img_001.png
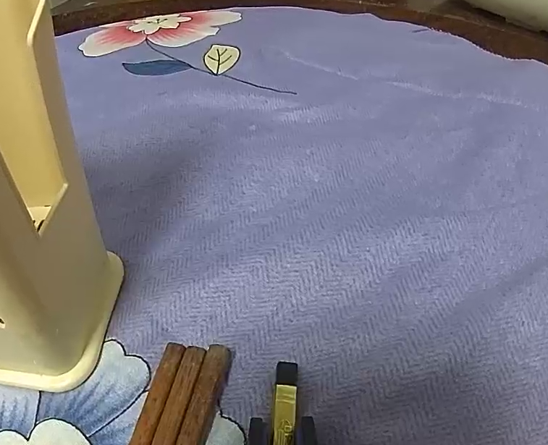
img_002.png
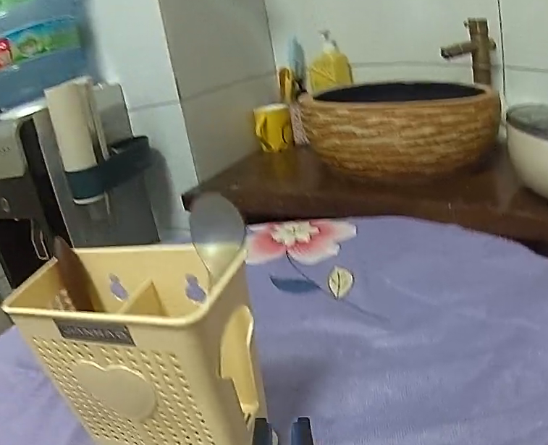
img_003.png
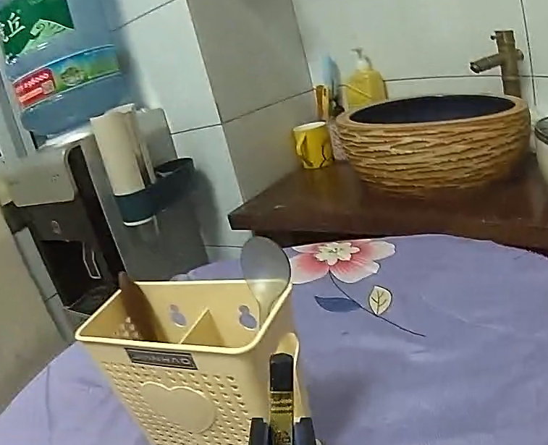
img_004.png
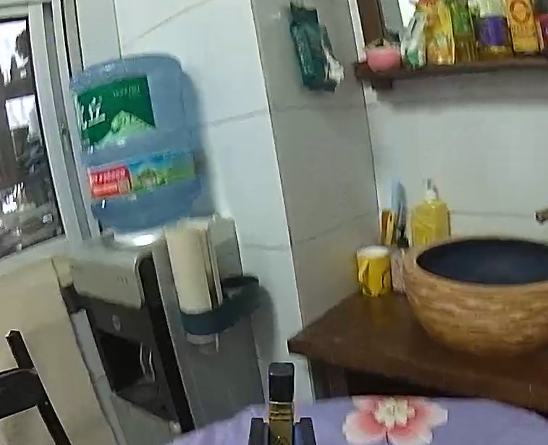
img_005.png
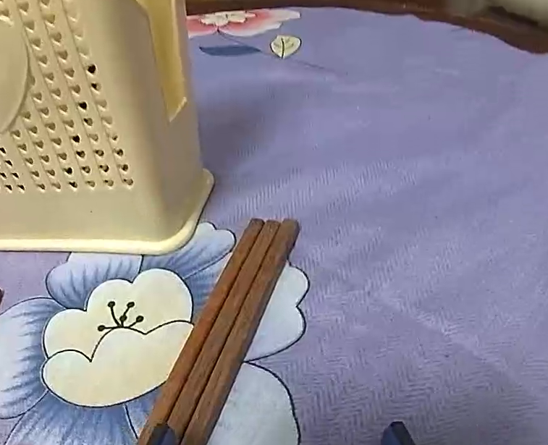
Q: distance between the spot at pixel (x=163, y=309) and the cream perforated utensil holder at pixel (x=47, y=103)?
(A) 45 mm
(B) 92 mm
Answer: (B) 92 mm
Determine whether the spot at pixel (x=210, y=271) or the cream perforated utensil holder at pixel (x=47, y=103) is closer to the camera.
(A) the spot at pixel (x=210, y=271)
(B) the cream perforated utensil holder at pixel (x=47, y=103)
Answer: (B) the cream perforated utensil holder at pixel (x=47, y=103)
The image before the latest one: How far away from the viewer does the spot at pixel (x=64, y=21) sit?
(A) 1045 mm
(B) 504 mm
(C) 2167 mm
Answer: (A) 1045 mm
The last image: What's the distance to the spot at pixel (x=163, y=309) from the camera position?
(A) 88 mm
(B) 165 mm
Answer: (B) 165 mm
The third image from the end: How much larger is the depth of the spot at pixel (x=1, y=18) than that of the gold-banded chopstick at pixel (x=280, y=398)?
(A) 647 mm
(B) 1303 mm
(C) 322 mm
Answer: (A) 647 mm
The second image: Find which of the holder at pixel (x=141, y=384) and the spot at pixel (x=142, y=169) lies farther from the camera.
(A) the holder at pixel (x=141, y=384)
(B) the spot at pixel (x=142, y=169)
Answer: (B) the spot at pixel (x=142, y=169)
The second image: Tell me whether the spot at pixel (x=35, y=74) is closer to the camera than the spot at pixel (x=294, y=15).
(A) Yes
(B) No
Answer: (A) Yes
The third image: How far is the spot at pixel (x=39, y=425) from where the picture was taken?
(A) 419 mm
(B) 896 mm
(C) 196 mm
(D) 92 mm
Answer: (A) 419 mm
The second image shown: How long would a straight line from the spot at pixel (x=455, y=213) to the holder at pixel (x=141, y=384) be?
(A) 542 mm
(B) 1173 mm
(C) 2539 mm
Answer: (A) 542 mm
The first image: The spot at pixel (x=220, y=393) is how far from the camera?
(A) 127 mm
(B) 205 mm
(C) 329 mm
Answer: (A) 127 mm
